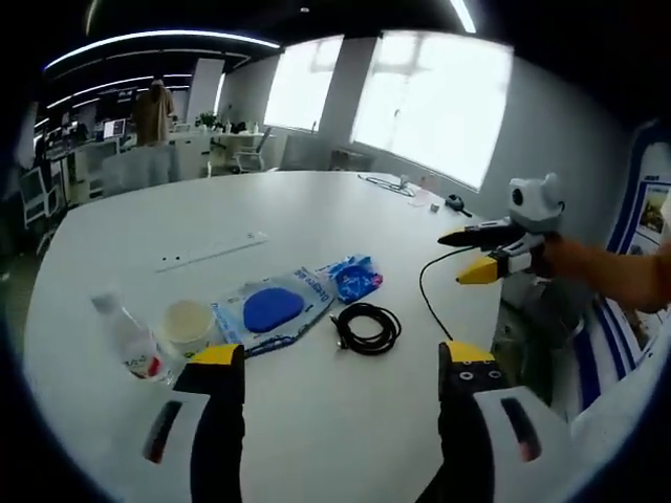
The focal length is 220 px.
Between the surface at column 418, row 200 and the surface at column 191, row 108, which is at greater depth? The surface at column 191, row 108
Of the surface at column 323, row 421 and the surface at column 298, row 297, which one is farther from the camera? The surface at column 298, row 297
What's the camera depth reading for the surface at column 314, row 364? Spell it out. Twenty-nine centimetres
How much distance separates the camera from the surface at column 263, row 410? Spell it out. Twenty-one centimetres
depth of the surface at column 405, row 223
Spell it out. Eighty-eight centimetres
